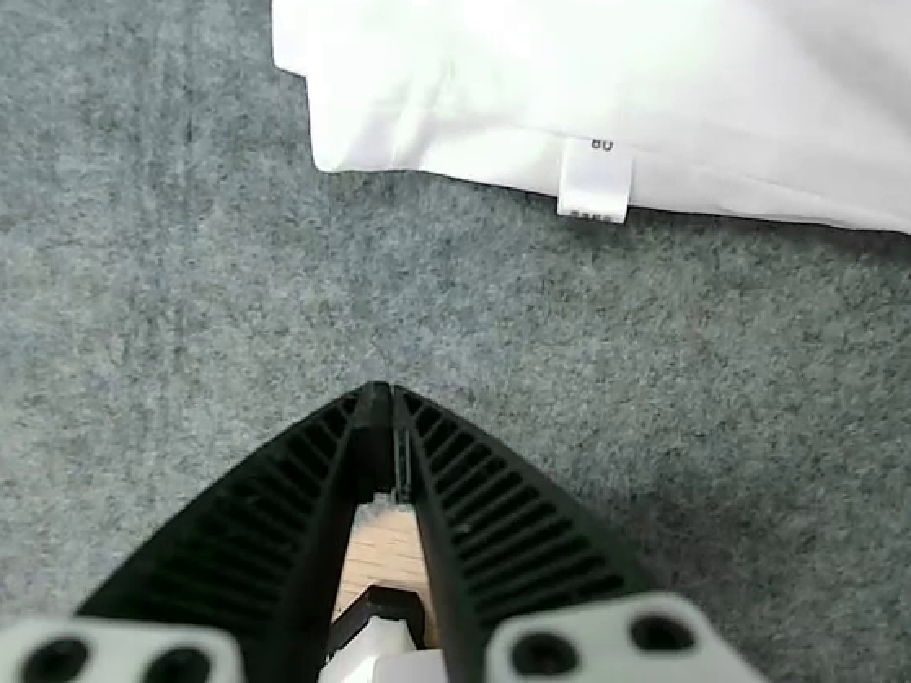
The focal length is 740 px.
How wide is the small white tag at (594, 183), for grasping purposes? 0.016 m
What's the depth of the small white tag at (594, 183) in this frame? 0.163 m
